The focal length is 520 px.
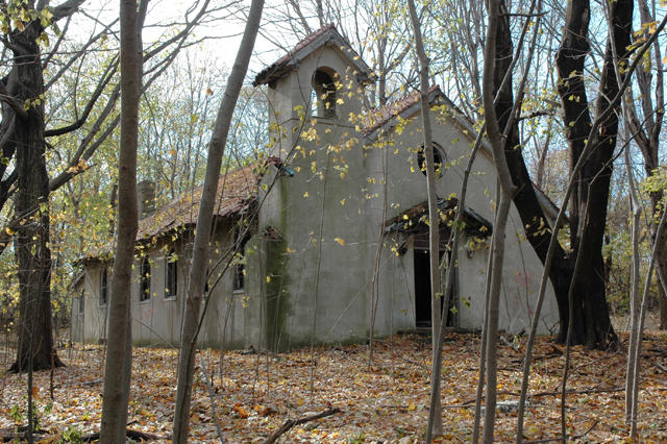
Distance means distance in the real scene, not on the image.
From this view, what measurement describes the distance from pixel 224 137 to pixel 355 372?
23.1 feet

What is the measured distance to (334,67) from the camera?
1279 cm

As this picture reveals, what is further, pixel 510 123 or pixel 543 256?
pixel 543 256

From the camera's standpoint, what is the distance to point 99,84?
34.3ft

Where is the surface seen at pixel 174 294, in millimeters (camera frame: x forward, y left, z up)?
(15312, 4704, -2144)

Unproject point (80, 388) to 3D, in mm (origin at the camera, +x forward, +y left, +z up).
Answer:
(8320, 4065, -2674)

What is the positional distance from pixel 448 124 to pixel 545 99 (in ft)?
22.3

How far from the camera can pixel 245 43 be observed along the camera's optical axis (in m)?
2.99

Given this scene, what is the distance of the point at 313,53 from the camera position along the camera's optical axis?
39.5ft

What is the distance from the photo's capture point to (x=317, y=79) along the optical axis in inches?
516

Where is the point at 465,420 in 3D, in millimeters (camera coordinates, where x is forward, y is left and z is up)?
(5746, -1464, -2205)

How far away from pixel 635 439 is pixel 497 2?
153 inches

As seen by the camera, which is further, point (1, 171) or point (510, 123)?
point (1, 171)

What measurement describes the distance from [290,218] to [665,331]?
11413mm

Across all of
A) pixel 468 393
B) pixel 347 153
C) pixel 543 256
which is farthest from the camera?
pixel 347 153

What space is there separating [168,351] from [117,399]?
42.2 feet

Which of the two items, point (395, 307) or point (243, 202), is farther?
point (395, 307)

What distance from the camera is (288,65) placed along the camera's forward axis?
12094 mm

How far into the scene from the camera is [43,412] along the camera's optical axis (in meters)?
6.27

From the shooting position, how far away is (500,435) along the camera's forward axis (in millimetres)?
5027

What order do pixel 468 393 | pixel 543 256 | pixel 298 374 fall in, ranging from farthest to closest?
1. pixel 543 256
2. pixel 298 374
3. pixel 468 393

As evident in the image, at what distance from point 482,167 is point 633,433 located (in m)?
11.6

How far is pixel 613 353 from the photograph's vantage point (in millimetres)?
9750
